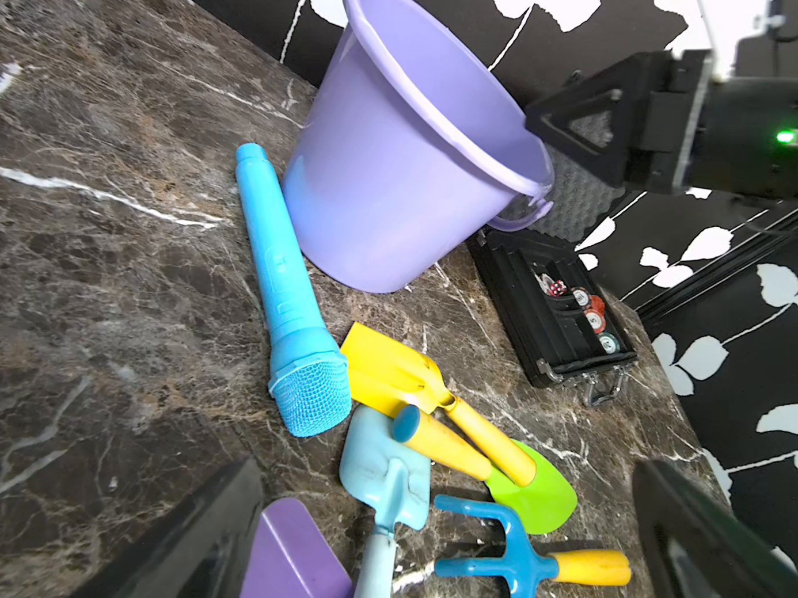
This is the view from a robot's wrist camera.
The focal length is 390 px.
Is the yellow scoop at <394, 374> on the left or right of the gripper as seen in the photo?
left
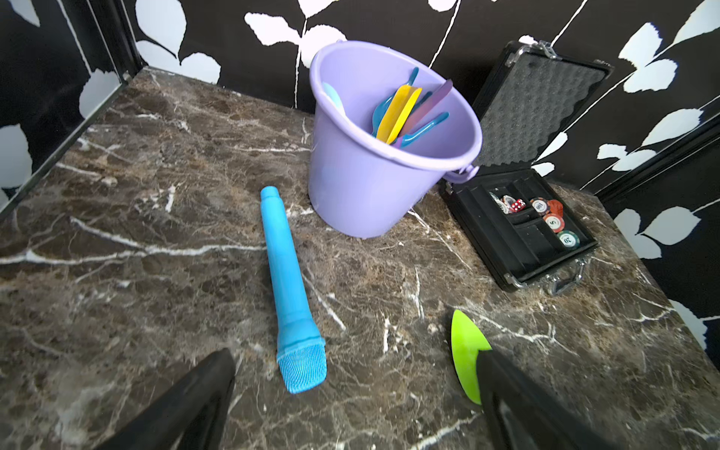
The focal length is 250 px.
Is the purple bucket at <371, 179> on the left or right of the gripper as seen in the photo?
right
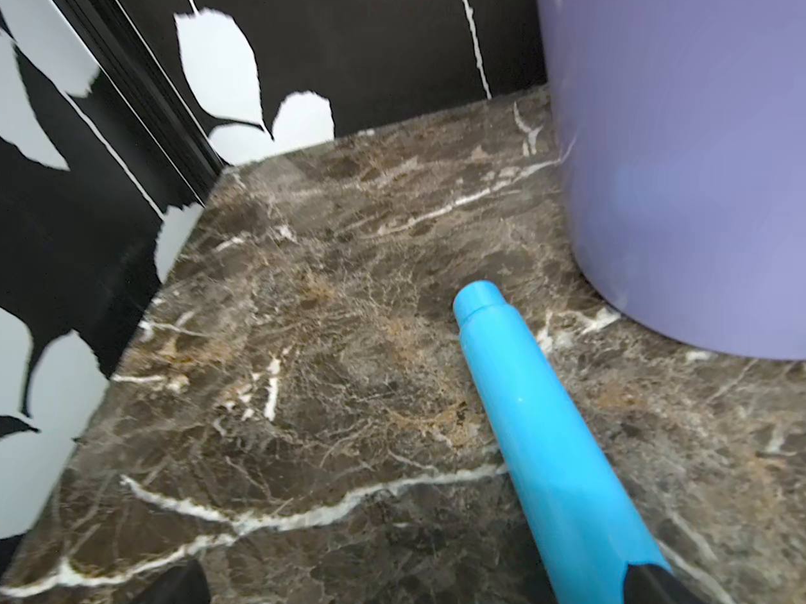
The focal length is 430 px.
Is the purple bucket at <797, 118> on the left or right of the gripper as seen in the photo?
right
